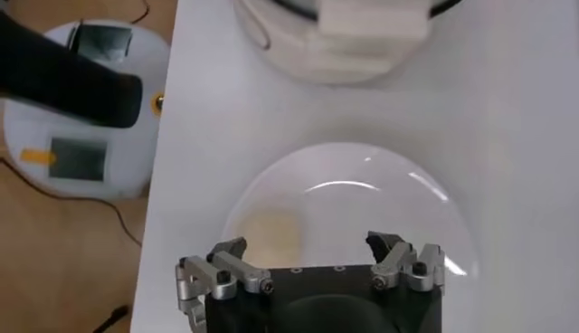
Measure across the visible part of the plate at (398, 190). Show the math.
Actual size ≈ 29.0 cm
Opposite edges: (241, 197), (464, 224)
Size in pixels = sqrt((464 - 241)^2 + (224 - 197)^2) = 225 px
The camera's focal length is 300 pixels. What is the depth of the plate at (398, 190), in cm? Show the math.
Distance = focal length * actual size / size in pixels = 300 * 29.0 / 225 = 38.7 cm
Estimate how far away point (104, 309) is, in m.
1.04
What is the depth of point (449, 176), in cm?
40.6
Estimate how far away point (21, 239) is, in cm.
105.4
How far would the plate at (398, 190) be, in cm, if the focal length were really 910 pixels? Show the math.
Distance = focal length * actual size / size in pixels = 910 * 29.0 / 225 = 117.3 cm
